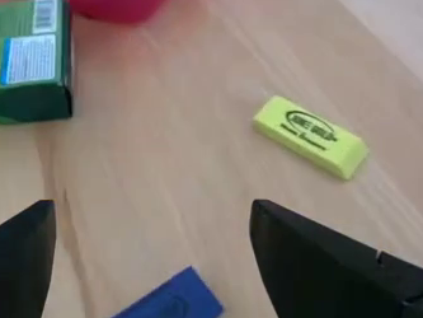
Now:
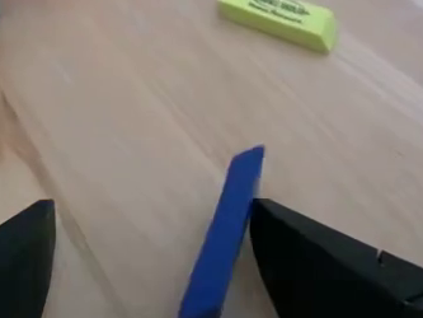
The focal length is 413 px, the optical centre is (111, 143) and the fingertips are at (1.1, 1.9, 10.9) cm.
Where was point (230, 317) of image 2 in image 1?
out of view
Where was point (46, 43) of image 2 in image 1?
[103, 145]
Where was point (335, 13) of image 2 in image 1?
[367, 139]
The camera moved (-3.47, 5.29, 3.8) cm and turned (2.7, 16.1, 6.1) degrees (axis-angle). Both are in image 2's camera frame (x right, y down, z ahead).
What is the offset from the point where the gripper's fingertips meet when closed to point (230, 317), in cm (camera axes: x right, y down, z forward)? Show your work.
Match in image 1: out of view, so can't triangulate
Depth ≈ 9.9 cm
Right of the camera = (x - centre x) × depth / focal length = (230 - 111) × 9.9 / 413 = 2.9 cm
Down from the camera = (y - centre y) × depth / focal length = (317 - 143) × 9.9 / 413 = 4.2 cm
Offset = (right, down, depth) - fingertips = (2.9, 4.2, 9.9) - (1.1, 1.9, 10.9) = (1.8, 2.3, -1.0) cm
Between the fingers? no
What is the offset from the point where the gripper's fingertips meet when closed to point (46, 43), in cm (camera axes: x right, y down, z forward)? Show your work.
Match in image 1: (103, 145)
Lens distortion: small
Corrected for the turn = (103, 145) rotated by (-2.7, -16.1, -6.1) degrees = (-15, 172)
Disparity in y = 172 - 43 = 129 px
Pixels from centre = 172 - 143 = 29 px
Depth = (focal length × move down - pixels from centre × move ahead) / disparity = (413 × 5.29 - 29 × 3.8) / 129 = (2184.77 - 110.2) / 129 = 2074.57 / 129 = 16.1 cm
Right of the camera = (x - centre x) × depth / focal length = (46 - 111) × 16.1 / 413 = -2.5 cm
Down from the camera = (y - centre y) × depth / focal length = (43 - 143) × 16.1 / 413 = -3.9 cm
Offset = (right, down, depth) - fingertips = (-2.5, -3.9, 16.1) - (1.1, 1.9, 10.9) = (-3.6, -5.8, 5.2) cm
Between the fingers? no
